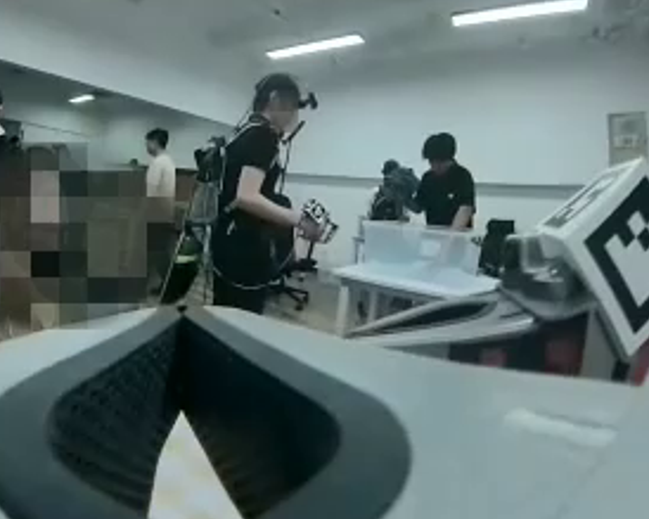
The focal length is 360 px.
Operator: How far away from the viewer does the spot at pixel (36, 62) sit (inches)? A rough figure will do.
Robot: ~92 inches
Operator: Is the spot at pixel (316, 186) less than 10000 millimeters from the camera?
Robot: Yes
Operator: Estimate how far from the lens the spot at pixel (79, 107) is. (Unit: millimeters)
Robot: ~4729 millimeters
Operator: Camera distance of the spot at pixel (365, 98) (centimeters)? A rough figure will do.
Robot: ~461 centimeters
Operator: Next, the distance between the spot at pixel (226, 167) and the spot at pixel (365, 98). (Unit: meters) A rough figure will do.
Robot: ~3.75 meters
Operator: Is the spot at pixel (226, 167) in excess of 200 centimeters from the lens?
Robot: No
